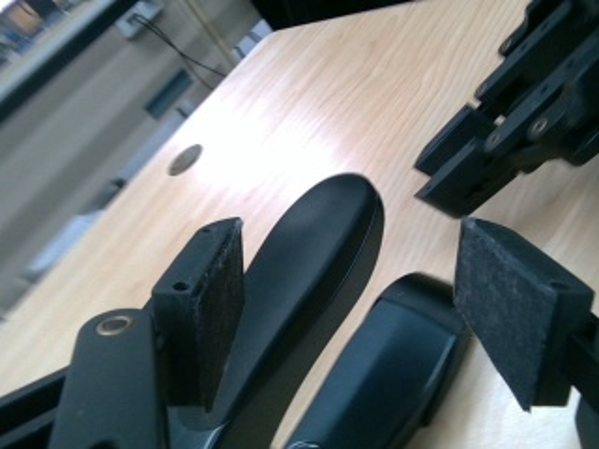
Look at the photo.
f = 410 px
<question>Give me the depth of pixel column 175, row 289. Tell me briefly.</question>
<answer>7.2cm.</answer>
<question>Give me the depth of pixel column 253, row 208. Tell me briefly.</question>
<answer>34.1cm.</answer>
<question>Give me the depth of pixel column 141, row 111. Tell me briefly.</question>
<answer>147.1cm.</answer>
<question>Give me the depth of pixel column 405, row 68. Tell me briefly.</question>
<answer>35.1cm.</answer>
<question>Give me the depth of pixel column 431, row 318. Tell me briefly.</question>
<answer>18.6cm.</answer>
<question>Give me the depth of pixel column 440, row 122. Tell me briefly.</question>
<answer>28.5cm.</answer>
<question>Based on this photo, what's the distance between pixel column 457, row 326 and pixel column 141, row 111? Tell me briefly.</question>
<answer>They're about 151.2cm apart.</answer>
